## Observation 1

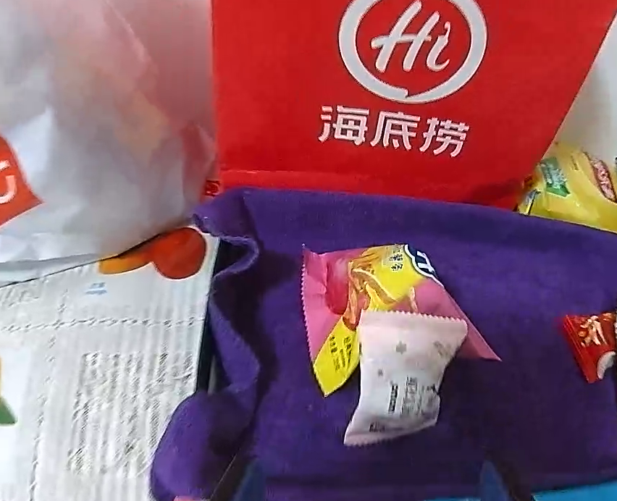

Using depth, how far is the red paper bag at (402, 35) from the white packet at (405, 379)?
18.8cm
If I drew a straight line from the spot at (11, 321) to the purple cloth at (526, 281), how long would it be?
38.1cm
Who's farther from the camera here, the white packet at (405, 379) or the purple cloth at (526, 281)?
The purple cloth
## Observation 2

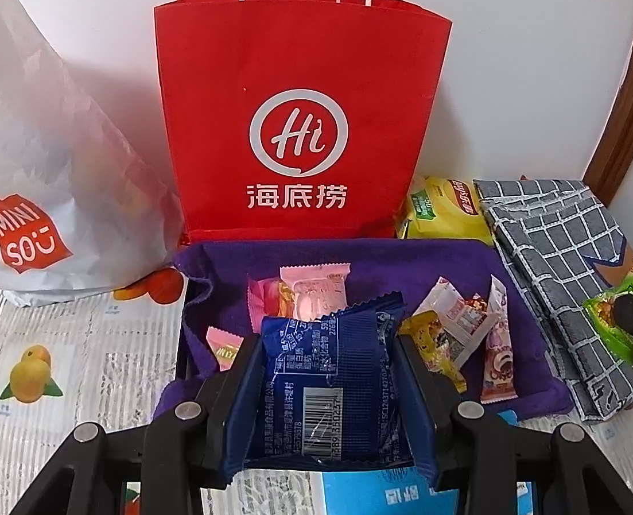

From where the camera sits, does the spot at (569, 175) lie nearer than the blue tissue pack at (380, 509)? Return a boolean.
False
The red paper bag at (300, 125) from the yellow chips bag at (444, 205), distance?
22.2cm
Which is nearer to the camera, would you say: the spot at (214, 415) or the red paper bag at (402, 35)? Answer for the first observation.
The spot at (214, 415)
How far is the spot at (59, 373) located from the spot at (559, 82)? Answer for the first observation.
36.0cm
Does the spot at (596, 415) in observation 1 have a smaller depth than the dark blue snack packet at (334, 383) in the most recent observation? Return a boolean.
False
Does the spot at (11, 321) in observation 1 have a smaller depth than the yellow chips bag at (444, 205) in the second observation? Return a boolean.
True
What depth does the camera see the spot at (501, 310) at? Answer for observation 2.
30.6cm
